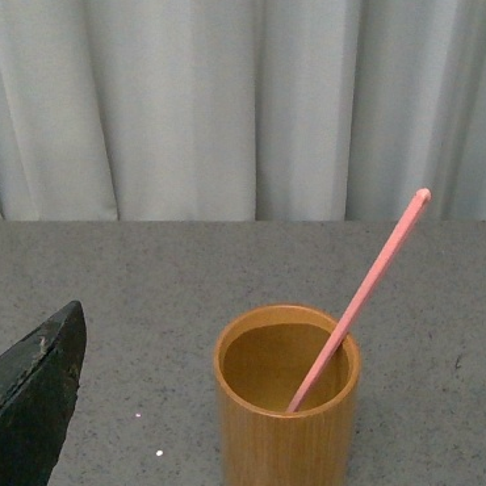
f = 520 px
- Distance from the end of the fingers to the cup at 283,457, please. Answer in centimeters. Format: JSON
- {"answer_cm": 21.2}
